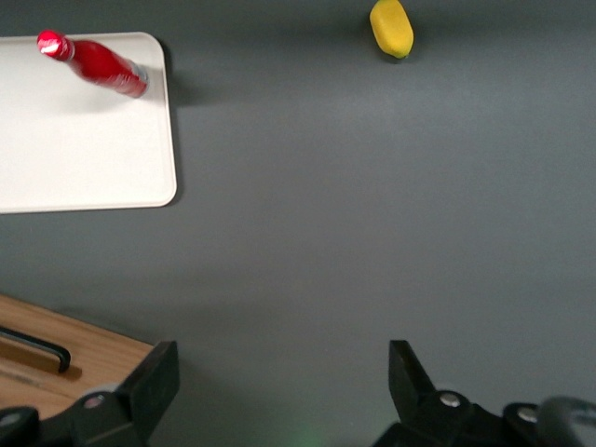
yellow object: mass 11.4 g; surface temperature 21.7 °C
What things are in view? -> Tray, red bottle, yellow lemon-like object, wooden piece with black handle, gripper fingers
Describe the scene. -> A plain grey surface is seen from above, with a white tray holding a red bottle at the upper left and a yellow lemon-like object near the top. A wooden piece with a black handle sits at the lower left. Black gripper fingers reach in from the bottom edge.
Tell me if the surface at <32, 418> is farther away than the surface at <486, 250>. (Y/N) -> N.
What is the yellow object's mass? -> The yellow object's mass is 11.4 g.
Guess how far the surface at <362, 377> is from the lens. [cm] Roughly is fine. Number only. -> 65
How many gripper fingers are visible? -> Two gripper fingers are visible.
